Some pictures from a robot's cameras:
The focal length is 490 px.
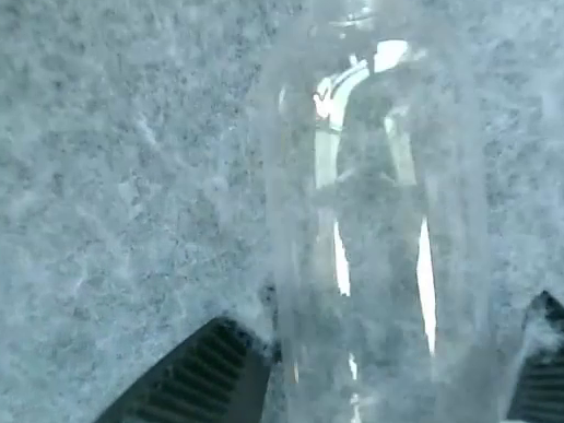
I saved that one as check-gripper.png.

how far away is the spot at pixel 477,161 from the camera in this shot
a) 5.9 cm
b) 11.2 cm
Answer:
b) 11.2 cm
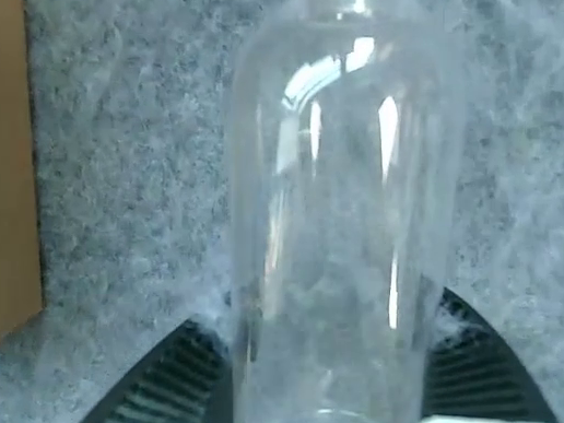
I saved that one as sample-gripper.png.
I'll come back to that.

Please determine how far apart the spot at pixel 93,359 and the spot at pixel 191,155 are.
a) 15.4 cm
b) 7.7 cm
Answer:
b) 7.7 cm
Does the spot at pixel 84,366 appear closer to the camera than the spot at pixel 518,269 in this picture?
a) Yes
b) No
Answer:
b) No
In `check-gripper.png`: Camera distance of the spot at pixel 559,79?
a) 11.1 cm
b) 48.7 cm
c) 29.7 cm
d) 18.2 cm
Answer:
a) 11.1 cm
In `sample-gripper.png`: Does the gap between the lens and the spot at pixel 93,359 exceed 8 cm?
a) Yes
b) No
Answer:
a) Yes
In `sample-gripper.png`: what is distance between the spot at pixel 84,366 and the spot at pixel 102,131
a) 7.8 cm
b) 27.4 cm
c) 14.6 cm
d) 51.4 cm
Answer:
a) 7.8 cm
